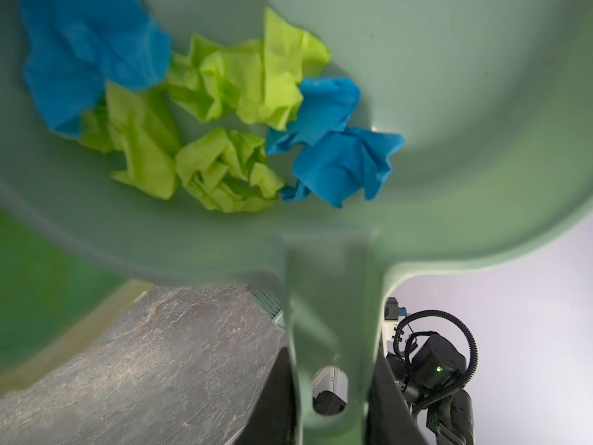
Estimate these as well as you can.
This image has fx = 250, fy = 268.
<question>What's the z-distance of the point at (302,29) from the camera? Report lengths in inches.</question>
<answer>2.5 inches</answer>
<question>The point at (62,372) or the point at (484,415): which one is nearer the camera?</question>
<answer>the point at (62,372)</answer>
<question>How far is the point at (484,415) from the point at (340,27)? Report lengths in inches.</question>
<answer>40.4 inches</answer>
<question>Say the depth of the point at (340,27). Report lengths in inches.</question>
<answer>2.5 inches</answer>
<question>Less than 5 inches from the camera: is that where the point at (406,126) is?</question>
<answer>yes</answer>
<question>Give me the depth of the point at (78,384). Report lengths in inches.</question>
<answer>12.0 inches</answer>
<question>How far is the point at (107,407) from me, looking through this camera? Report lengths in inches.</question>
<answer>13.0 inches</answer>
